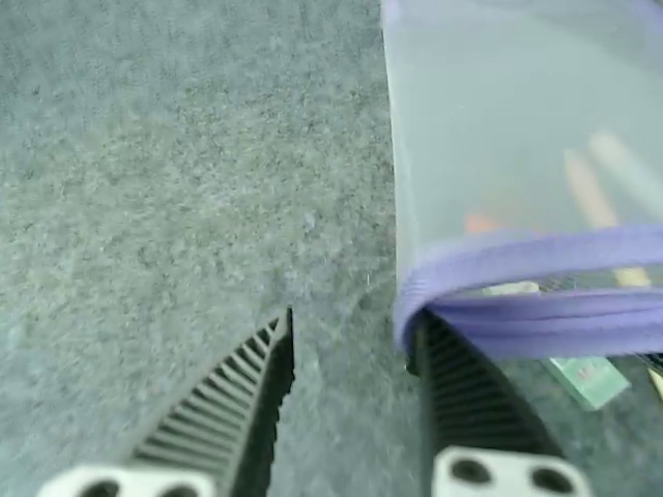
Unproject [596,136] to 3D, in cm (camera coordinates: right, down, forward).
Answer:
(12.1, -5.1, 21.3)

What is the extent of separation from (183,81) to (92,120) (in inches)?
2.45

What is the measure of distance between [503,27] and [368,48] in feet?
0.243

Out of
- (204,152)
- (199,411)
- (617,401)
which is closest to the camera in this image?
(199,411)

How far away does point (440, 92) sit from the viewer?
23.8 centimetres

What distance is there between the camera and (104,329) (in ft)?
0.780

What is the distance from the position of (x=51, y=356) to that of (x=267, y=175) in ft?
0.472

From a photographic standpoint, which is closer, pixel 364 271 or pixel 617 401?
pixel 617 401

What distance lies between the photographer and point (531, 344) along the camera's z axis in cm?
13.5

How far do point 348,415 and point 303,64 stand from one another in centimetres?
19.8

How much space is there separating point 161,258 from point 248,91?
0.111m

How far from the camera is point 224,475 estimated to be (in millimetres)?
74

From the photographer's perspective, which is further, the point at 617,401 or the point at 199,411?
the point at 617,401

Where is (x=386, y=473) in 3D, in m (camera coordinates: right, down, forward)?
(0.023, 0.091, 0.191)

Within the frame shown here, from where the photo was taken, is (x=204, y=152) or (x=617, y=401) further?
(x=204, y=152)

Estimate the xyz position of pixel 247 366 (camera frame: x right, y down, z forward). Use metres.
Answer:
(-0.018, 0.025, 0.100)

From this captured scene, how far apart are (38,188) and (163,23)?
135 millimetres

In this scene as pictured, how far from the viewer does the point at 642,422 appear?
0.590 feet

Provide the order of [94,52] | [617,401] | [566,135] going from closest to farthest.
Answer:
[617,401] → [566,135] → [94,52]

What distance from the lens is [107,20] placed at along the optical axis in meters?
0.325

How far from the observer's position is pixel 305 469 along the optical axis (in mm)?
197

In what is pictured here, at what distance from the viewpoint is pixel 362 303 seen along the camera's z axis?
21.8 cm

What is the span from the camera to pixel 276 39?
289 mm
